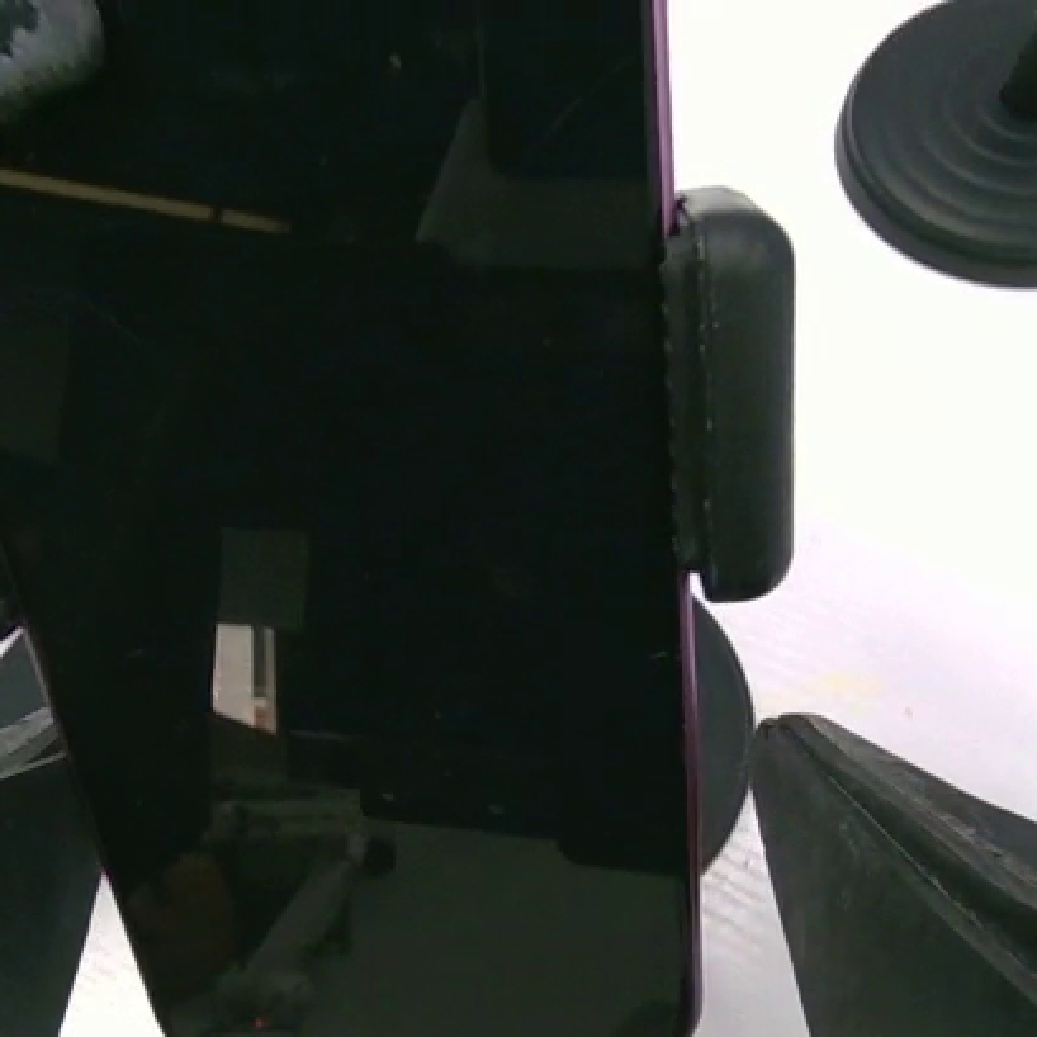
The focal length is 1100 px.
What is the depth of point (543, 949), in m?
0.123
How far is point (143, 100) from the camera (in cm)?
8.8
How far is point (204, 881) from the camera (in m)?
0.121
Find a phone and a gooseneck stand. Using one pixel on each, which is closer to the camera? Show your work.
Phone: at (285, 280), depth ≈ 9.3 cm
Gooseneck stand: at (1025, 133), depth ≈ 34.3 cm
Depths: 9.3 < 34.3
Closer to the camera: phone
